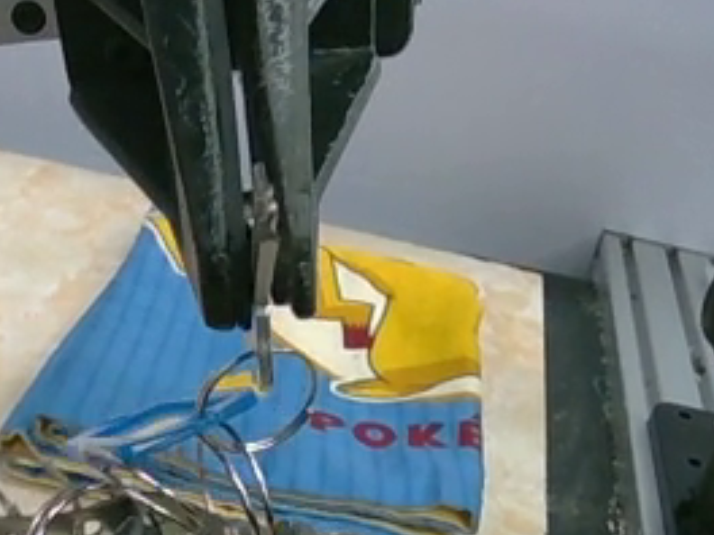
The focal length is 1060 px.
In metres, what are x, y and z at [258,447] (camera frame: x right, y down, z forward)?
(-0.040, 0.073, 0.426)

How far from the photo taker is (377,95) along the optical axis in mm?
716

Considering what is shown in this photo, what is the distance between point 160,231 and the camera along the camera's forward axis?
1.892ft

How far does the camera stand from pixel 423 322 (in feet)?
1.794

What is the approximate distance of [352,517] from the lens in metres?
0.408

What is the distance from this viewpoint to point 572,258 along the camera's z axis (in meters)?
0.753

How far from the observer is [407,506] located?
1.343 feet

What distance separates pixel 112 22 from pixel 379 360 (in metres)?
0.367

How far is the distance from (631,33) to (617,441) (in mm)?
266

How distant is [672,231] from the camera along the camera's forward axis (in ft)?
2.421

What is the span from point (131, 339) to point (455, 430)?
0.500 ft

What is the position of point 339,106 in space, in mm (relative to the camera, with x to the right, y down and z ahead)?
(-3, -26, 177)

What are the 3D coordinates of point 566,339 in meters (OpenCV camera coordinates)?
(0.120, 0.044, 0.639)

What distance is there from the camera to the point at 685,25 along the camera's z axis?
2.233ft

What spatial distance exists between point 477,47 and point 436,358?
0.257 meters

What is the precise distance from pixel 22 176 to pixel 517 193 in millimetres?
324

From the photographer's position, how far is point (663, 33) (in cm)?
68.3
